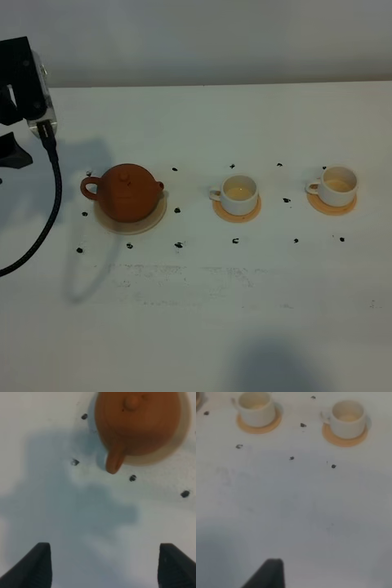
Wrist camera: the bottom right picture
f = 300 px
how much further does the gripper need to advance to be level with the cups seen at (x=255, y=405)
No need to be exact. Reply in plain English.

0.41 m more.

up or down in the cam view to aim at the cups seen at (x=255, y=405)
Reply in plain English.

Go up.

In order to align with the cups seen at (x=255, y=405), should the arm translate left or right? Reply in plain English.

Looks like left.

